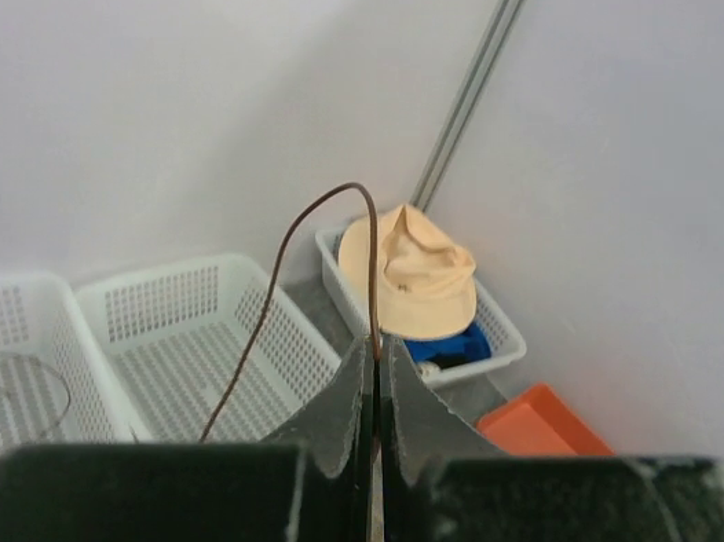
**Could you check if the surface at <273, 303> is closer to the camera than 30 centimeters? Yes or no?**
No

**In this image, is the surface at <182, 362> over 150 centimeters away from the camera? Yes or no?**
No

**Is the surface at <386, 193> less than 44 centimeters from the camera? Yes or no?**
No

